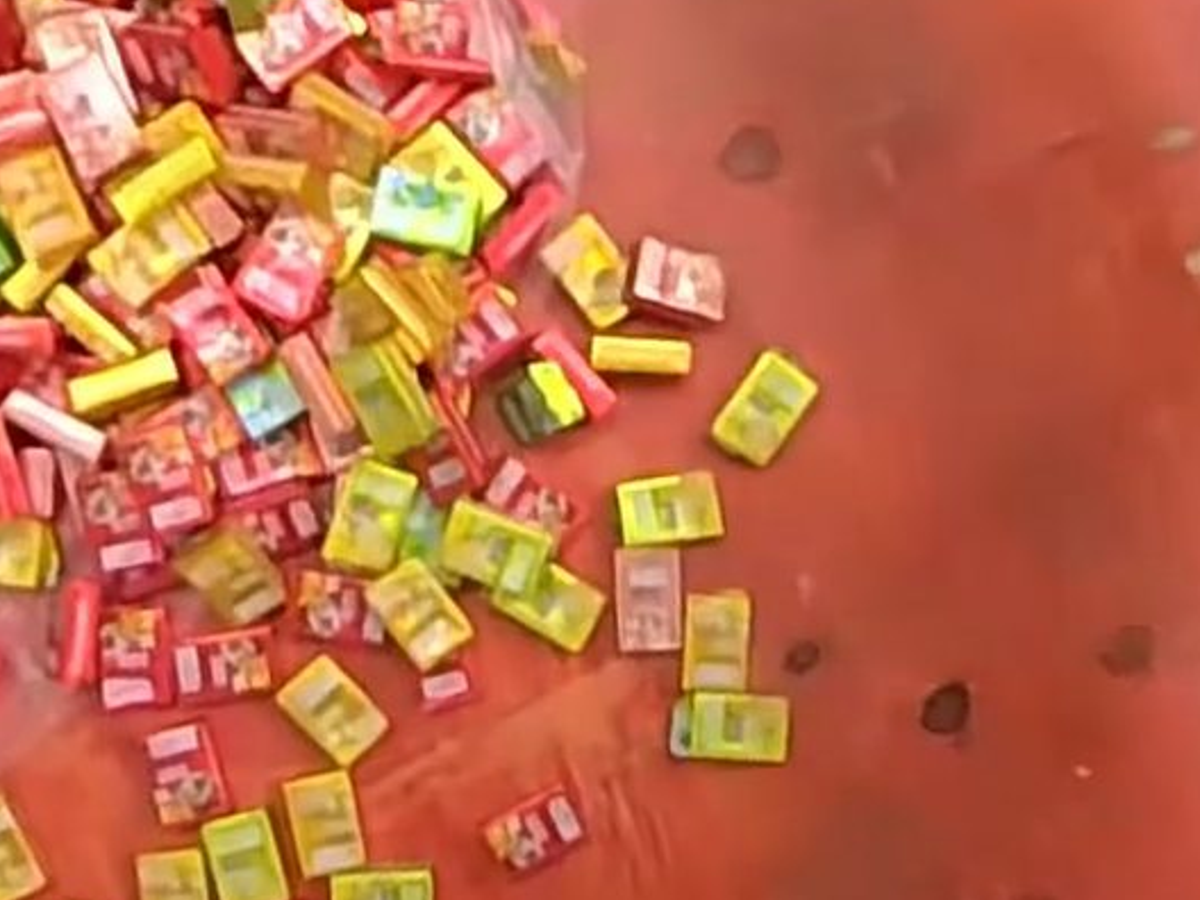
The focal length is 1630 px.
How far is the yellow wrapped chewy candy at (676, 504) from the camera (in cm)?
41.9
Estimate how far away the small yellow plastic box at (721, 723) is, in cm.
42.3
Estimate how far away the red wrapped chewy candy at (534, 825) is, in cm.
42.0
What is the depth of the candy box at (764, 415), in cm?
41.8
